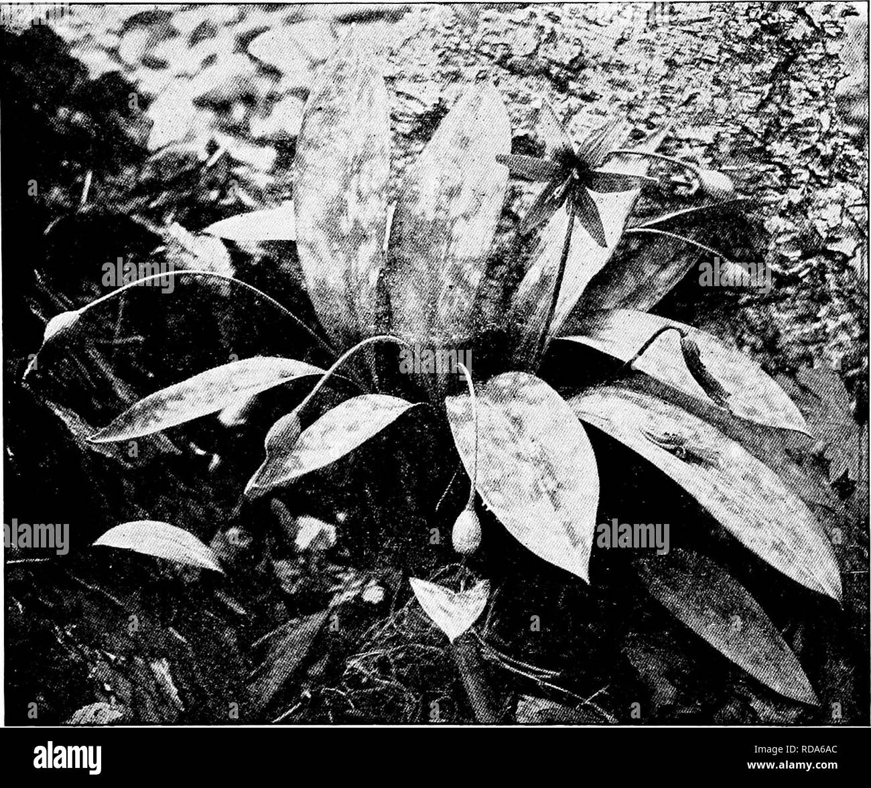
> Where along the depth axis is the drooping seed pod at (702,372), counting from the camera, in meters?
I'd say 0.508 m.
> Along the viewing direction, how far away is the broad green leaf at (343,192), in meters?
Estimated at 0.512 m.
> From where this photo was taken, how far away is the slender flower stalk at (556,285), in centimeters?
51.4 cm, roughly.
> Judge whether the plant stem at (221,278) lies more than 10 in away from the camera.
Yes.
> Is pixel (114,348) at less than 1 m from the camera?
Yes.
